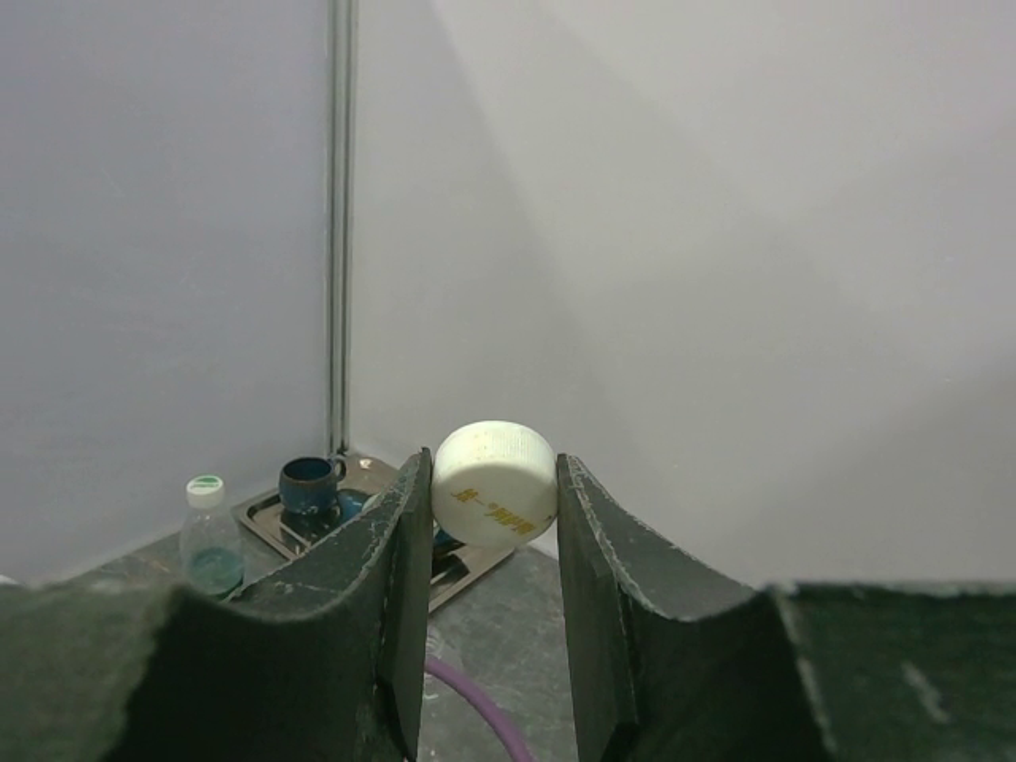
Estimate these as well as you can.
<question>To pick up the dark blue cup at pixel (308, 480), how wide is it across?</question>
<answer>Approx. 79 mm.</answer>
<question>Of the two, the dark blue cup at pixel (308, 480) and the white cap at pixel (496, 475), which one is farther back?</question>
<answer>The dark blue cup.</answer>
